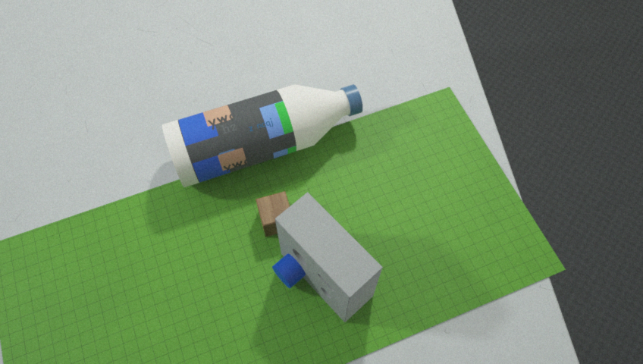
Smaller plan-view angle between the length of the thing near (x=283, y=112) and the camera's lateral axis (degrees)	21 degrees
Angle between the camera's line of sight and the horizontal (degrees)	63 degrees
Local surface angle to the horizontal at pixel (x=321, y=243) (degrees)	0 degrees
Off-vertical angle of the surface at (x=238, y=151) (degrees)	31 degrees
